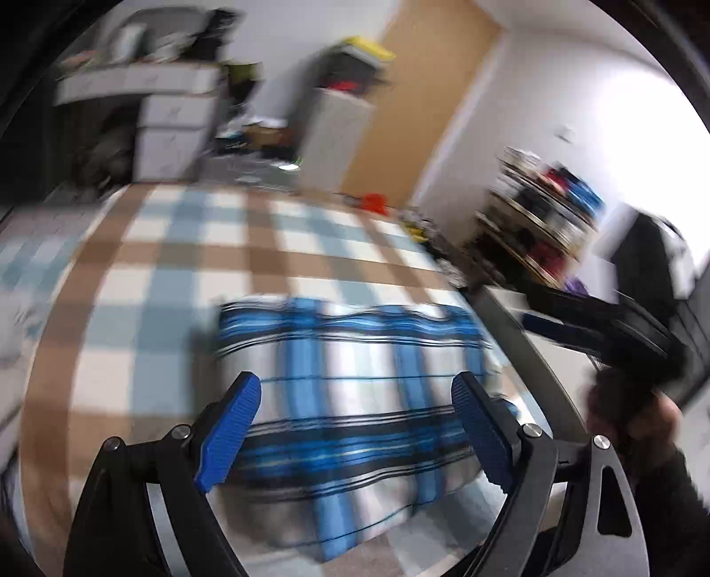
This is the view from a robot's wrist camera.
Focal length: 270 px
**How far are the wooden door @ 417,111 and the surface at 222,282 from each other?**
198.4cm

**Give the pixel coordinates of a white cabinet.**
337,133

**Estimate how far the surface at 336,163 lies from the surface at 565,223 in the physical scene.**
121.9cm

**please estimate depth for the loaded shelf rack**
114.3cm

